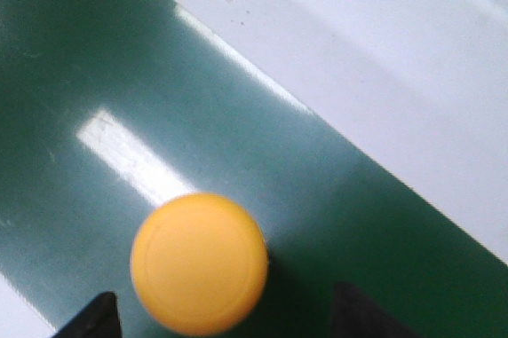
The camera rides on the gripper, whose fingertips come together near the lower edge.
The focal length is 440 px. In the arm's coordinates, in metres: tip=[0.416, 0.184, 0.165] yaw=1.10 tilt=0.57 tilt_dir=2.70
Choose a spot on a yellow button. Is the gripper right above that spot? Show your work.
Yellow button: at (199, 263)
Spot straight below the gripper: (232, 322)
Offset right in the picture ~ -0.008 m
Offset up in the picture ~ 0.016 m
Picture right, in the arm's axes = (cos(yaw), sin(yaw)) = (cos(1.10), sin(1.10)) = (0.454, 0.891)
Picture up, in the arm's axes = (-sin(yaw), cos(yaw)) = (-0.891, 0.454)
Move = offset right * picture right + offset up * picture up = -0.008 * (0.454, 0.891) + 0.016 * (-0.891, 0.454) = (-0.018, 0.000) m
New position = tip + move = (0.416, 0.184) + (-0.018, 0.000) = (0.398, 0.184) m
Distance to move = sqrt((-0.018)**2 + 0.000**2) = 0.018 m
Lined up (within 0.02 m)? 0.018 < 0.02, so yes
